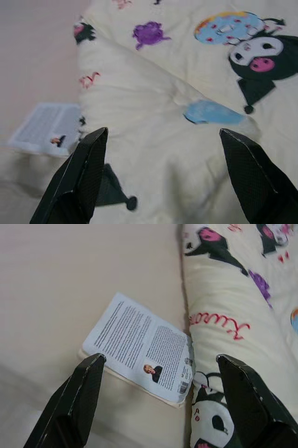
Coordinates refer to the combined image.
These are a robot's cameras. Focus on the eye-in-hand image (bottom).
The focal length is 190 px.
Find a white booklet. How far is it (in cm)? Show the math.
Pixel: (140, 347)
Edges: (96, 323), (193, 374)
Apparent size = √((193 - 96)² + (374 - 323)²) = 110 px
True size ≈ 17.4 cm
Depth = focal length × true size / apparent size = 190 × 17.4 / 110 = 30.1 cm
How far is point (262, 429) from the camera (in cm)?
6.8
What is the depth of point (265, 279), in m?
0.430
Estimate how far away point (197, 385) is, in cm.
29.5
